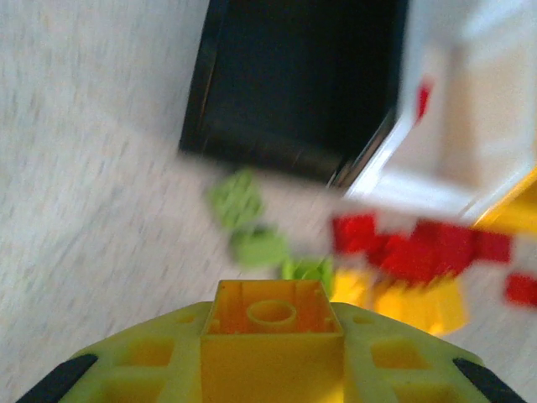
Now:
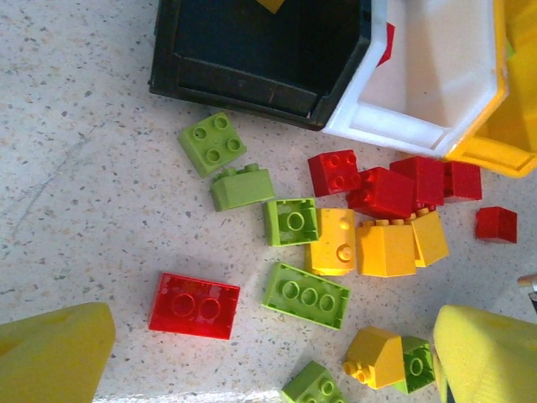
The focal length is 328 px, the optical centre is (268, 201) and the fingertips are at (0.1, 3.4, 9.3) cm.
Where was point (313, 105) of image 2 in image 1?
[339, 166]
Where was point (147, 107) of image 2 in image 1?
[176, 160]
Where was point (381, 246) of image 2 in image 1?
[395, 311]
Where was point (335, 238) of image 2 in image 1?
[348, 301]
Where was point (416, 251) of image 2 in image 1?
[432, 318]
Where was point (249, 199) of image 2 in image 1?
[263, 261]
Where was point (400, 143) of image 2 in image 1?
[429, 204]
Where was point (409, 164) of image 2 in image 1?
[434, 231]
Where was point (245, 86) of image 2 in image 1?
[270, 150]
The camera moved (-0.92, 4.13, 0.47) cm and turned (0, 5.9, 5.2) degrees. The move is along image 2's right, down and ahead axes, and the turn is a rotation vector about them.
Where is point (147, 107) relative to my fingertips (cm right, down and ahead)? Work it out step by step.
Match in image 1: (176, 160)
Lens distortion: small
With the camera's turn undone = (176, 160) rotated by (0, -5.9, -5.2) degrees = (135, 169)
Parallax in y = 169 − 107 = 62 px
Pixels from centre = 169 − 201 = -32 px
Depth = (focal length × move down − pixels from centre × move ahead) ÷ parallax = (328 × 4.13 − (-32) × 0.47) ÷ 62 = (1354.64 − (-15.04)) ÷ 62 = 1369.68 ÷ 62 = 22.1 cm
Right of the camera = (x − centre x) × depth ÷ focal length = (147 − 268) × 22.1 ÷ 328 = -8.2 cm
Down from the camera = (y − centre y) × depth ÷ focal length = (107 − 201) × 22.1 ÷ 328 = -6.3 cm
From the fingertips = (right, down, depth) − fingertips = (-8.2, -6.3, 22.1) − (0.1, 3.4, 9.3) = (-8.3, -9.7, 12.8) cm
Would the fingertips close on that exact spot? no
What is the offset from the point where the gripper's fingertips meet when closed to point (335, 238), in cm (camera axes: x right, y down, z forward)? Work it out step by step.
Match in image 1: (348, 301)
Lens distortion: small
With the camera's turn undone = (348, 301) rotated by (0, -5.9, -5.2) degrees = (321, 293)
Parallax in y = 293 − 238 = 55 px
Pixels from centre = 293 − 201 = 92 px
Depth = (focal length × move down − pixels from centre × move ahead) ÷ parallax = (328 × 4.13 − 92 × 0.47) ÷ 55 = (1354.64 − 43.24) ÷ 55 = 1311.4 ÷ 55 = 23.8 cm
Right of the camera = (x − centre x) × depth ÷ focal length = (335 − 268) × 23.8 ÷ 328 = 4.9 cm
Down from the camera = (y − centre y) × depth ÷ focal length = (238 − 201) × 23.8 ÷ 328 = 2.7 cm
From the fingertips = (right, down, depth) − fingertips = (4.9, 2.7, 23.8) − (0.1, 3.4, 9.3) = (4.8, -0.7, 14.5) cm
Would the fingertips close on that exact spot? no
